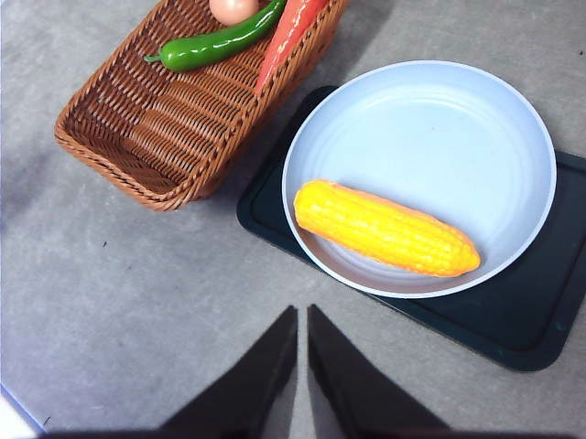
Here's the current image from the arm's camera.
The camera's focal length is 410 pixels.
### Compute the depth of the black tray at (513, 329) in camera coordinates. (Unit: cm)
27.2 centimetres

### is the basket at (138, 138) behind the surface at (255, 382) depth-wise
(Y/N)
Y

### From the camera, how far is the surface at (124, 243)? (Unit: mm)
395 millimetres

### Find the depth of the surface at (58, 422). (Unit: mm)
341 millimetres

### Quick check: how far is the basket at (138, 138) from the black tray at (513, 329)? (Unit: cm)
38.1 centimetres

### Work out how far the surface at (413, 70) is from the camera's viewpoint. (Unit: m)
0.346 metres

